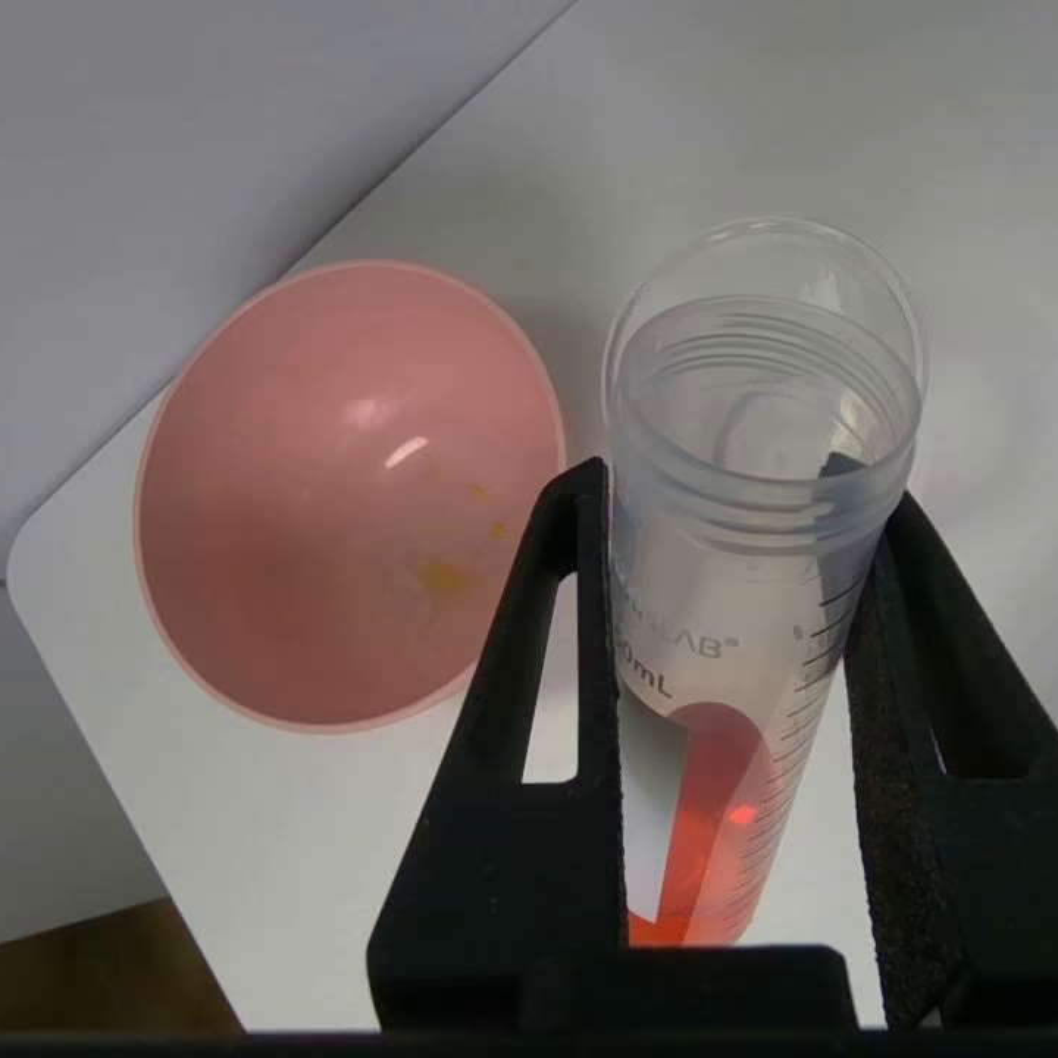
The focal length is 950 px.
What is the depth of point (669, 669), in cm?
11.3
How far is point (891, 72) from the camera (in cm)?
35.6
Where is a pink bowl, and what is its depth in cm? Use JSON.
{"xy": [354, 450], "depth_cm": 36.1}
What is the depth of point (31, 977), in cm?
130.3
